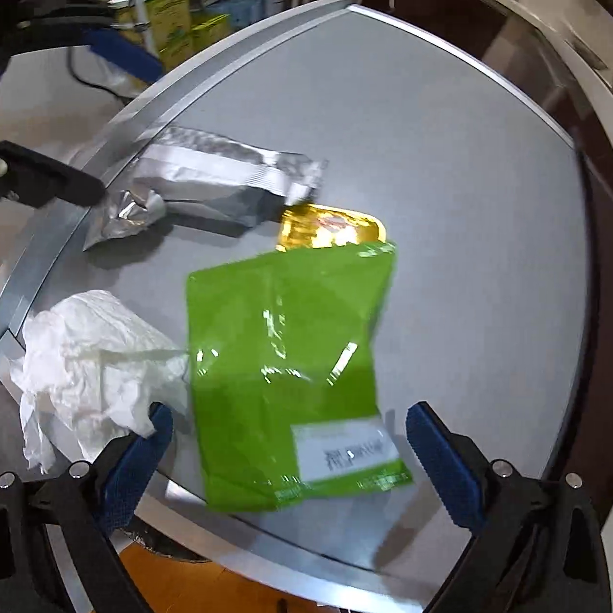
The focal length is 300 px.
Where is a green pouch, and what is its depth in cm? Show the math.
Pixel: (282, 377)
Opposite edges: (191, 385), (374, 372)
Size in pixels = sqrt((374 - 191)^2 + (385 - 372)^2) = 183 px
Physical size ≈ 7.2 cm
Depth = focal length * physical size / size in pixels = 300 * 7.2 / 183 = 11.8 cm
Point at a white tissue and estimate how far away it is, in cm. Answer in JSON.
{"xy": [93, 366], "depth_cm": 8.2}
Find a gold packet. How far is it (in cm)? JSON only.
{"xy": [306, 224], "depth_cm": 13.1}
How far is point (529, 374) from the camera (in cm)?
14.3
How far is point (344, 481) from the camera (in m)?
0.10
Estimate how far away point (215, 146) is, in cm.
13.1
